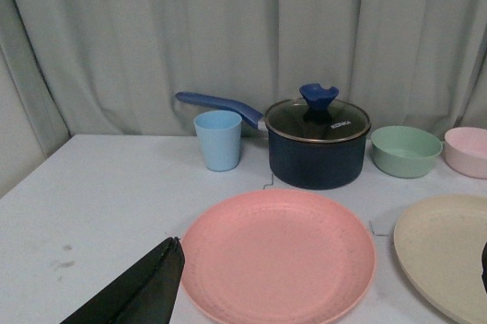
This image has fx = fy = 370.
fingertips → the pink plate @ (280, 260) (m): 0.354
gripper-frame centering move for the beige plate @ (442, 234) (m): 0.188 to the right, 0.249 down
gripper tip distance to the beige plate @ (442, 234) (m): 0.426
